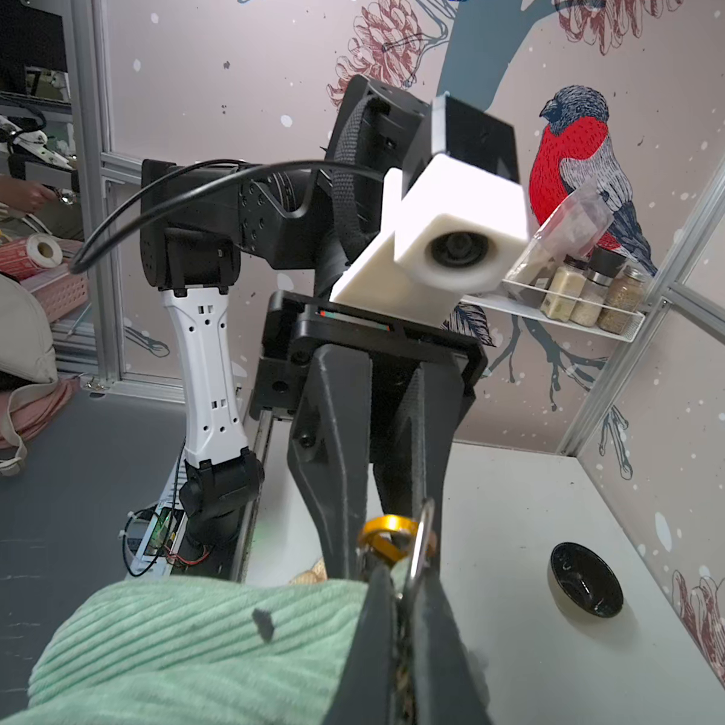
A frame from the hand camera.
(1) Does the black bowl stretch wider than 160 millimetres? Yes or no?
Solution: no
(2) how far away is the black bowl from the camera in this shot
(Unit: millimeters) Digits only.
Solution: 667
